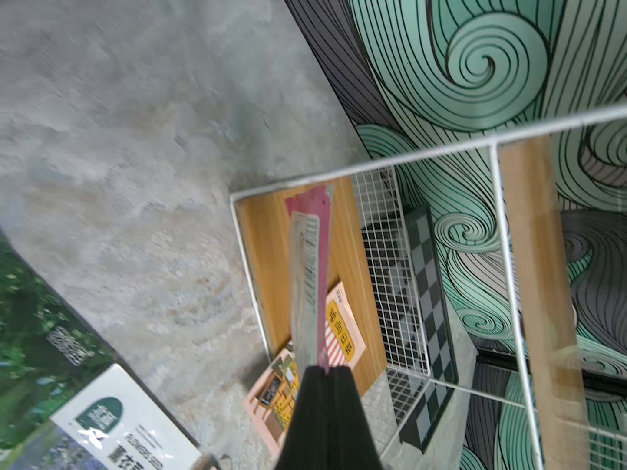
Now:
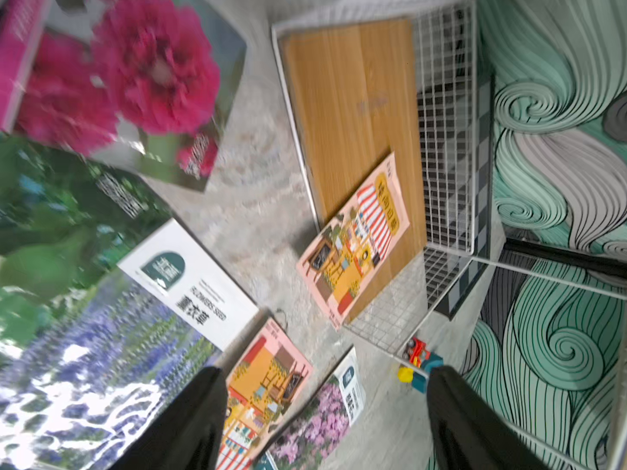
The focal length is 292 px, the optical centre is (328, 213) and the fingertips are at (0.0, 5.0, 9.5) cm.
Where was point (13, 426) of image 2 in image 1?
out of view
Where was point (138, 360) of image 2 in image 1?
out of view
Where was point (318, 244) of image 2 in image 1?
[267, 378]
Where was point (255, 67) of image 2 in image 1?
[213, 224]
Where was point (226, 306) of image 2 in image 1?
[164, 453]
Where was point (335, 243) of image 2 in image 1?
[285, 375]
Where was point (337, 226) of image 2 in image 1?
[288, 357]
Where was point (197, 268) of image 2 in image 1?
[137, 413]
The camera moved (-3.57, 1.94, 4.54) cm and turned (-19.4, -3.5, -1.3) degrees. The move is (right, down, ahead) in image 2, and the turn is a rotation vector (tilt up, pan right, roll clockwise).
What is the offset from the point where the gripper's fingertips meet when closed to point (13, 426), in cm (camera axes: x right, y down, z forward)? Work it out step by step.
In image 1: out of view, so can't triangulate
Estimated depth ≈ 16.6 cm
Right of the camera ≈ -18.0 cm
Down from the camera ≈ 11.4 cm
Offset = (right, down, depth) − fingertips = (-18.0, 11.4, 16.6) − (0.0, 5.0, 9.5) = (-18.0, 6.4, 7.1) cm
Between the fingers? no
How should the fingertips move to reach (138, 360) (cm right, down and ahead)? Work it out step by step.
In image 1: out of view, so can't triangulate
Estimated depth ≈ 20.6 cm
Right of the camera ≈ -13.4 cm
Down from the camera ≈ 9.8 cm
Offset = (right, down, depth) − fingertips = (-13.4, 9.8, 20.6) − (0.0, 5.0, 9.5) = (-13.4, 4.8, 11.1) cm
Between the fingers? no
